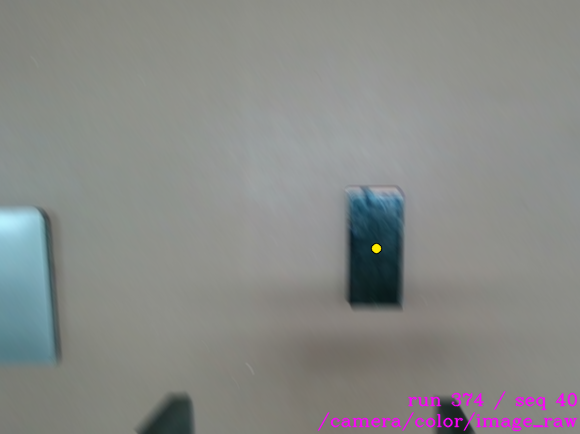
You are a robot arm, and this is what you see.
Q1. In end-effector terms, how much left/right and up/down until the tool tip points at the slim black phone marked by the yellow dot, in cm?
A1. 5.6 cm to the right and 2.7 cm up

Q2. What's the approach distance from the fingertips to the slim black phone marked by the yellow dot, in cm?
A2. approx. 39.2 cm

